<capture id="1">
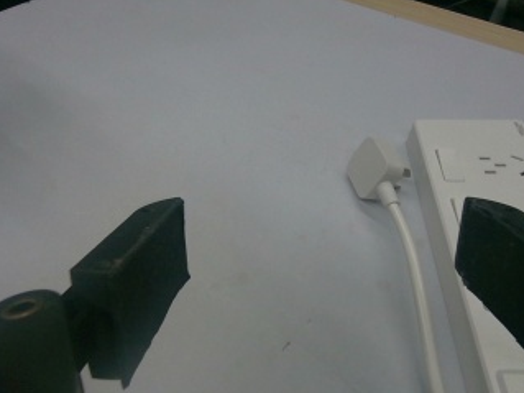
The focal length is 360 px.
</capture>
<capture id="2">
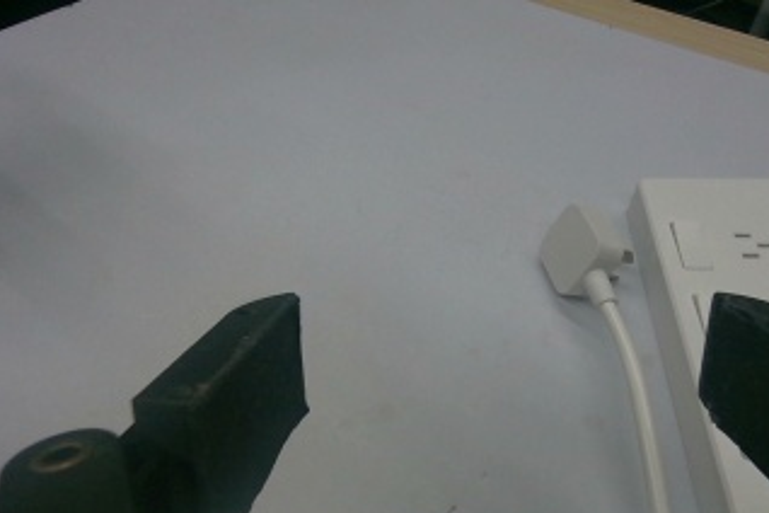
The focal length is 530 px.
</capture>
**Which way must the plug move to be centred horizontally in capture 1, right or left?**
left

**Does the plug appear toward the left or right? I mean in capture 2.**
right

